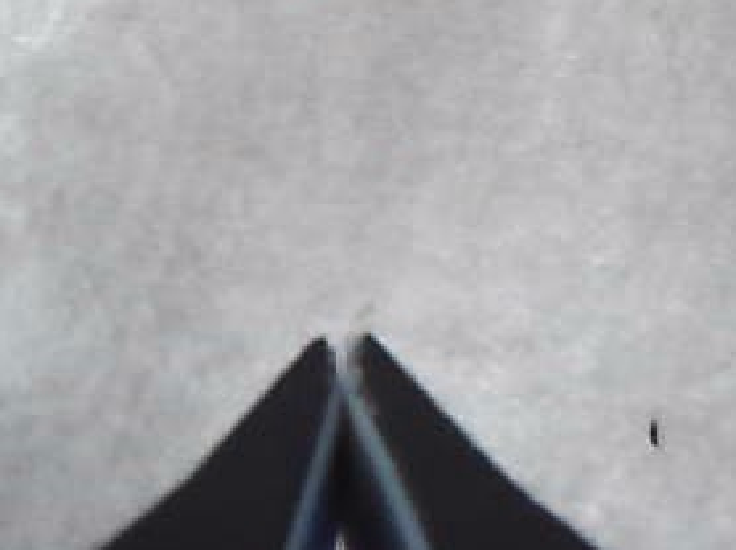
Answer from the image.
Along the camera's viewing axis, the spot at pixel <668, 297> is 11.6 inches out.
Looking at the spot at pixel <398, 530> and the spot at pixel <356, 162>, the camera sits closer to the spot at pixel <398, 530>.
Straight-line distance, the spot at pixel <615, 535> to the spot at pixel <602, 64>: 4.6 inches.
The distance of the spot at pixel <356, 162> from the spot at pixel <398, 530> is about 10.0 inches.
The spot at pixel <472, 382> is at a depth of 12.6 inches.
The depth of the spot at pixel <602, 64> is 12.2 inches.
